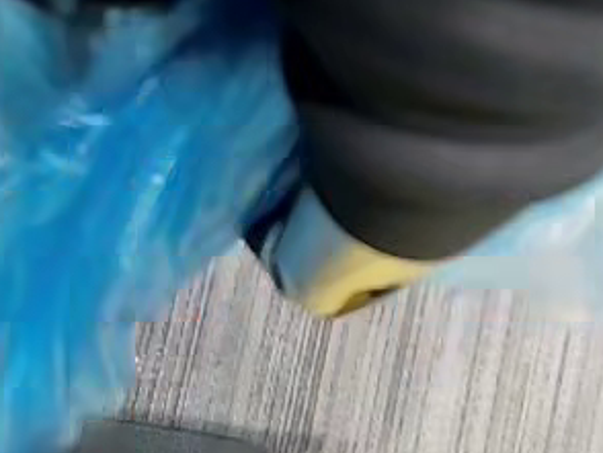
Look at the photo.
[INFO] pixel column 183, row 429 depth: 59.9 centimetres
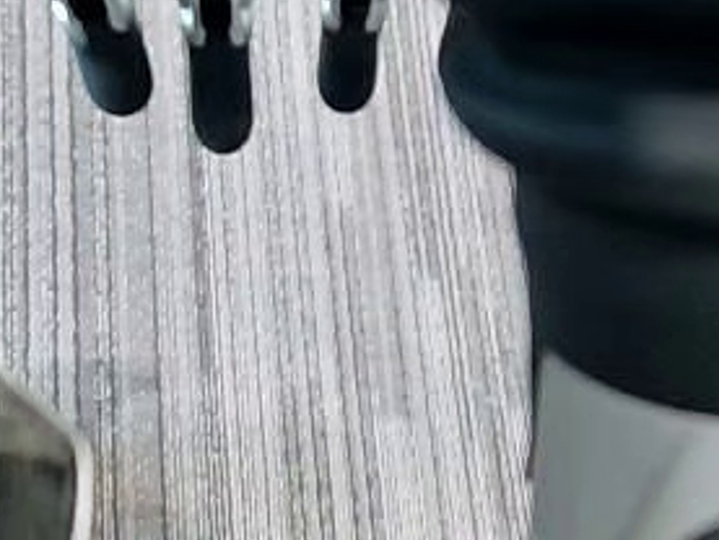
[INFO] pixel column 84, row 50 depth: 14.9 centimetres
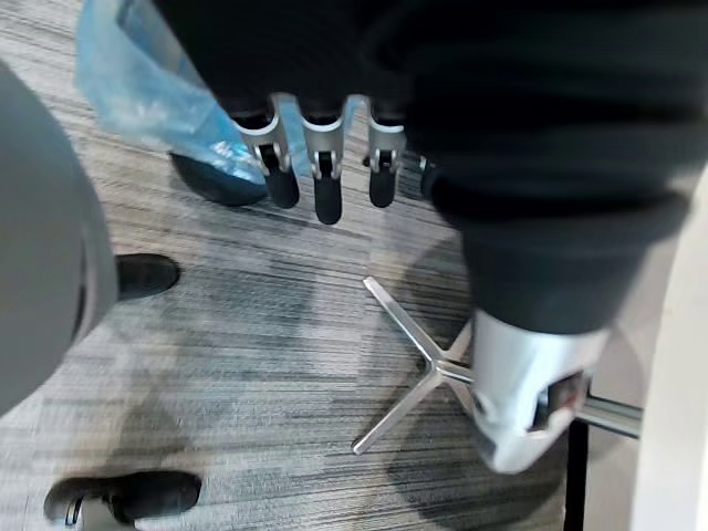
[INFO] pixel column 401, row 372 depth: 68.5 centimetres
